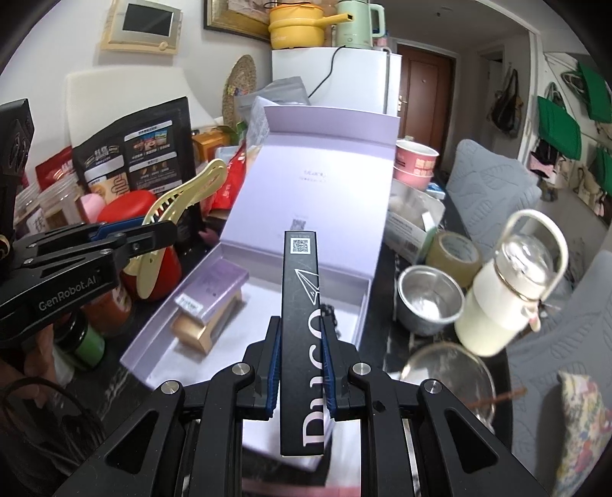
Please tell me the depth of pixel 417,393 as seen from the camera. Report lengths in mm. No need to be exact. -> 68
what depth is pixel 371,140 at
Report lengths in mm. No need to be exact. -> 332
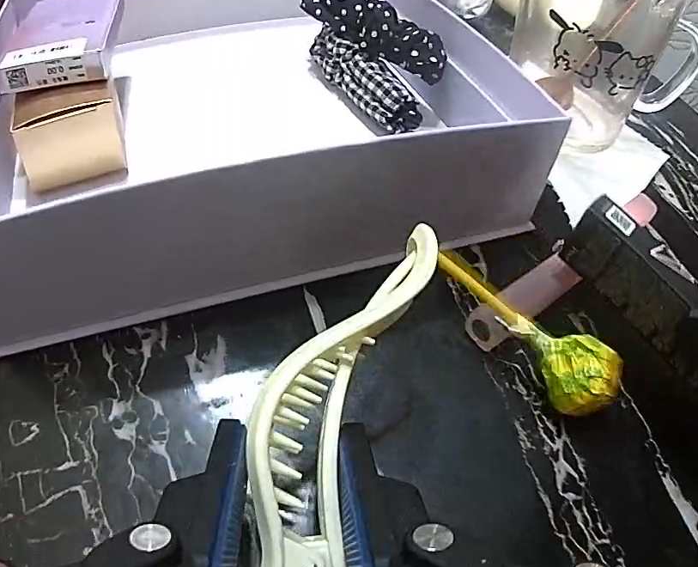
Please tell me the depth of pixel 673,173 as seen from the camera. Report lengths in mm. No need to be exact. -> 272
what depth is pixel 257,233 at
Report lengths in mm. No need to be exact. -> 161
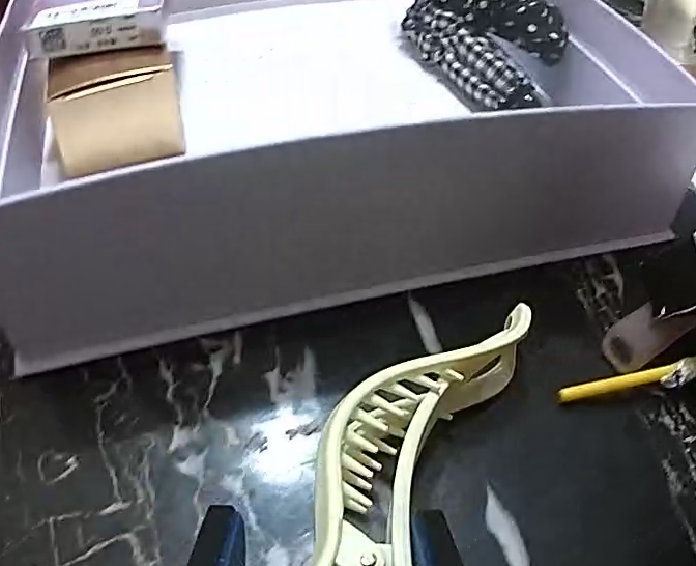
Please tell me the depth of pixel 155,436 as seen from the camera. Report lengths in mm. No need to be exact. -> 153
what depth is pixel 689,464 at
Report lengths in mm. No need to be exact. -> 151
